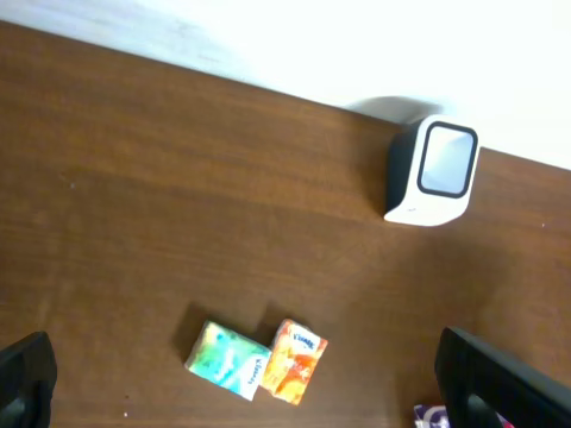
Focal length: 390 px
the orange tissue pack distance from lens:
41.5 centimetres.
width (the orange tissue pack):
4.7 centimetres.
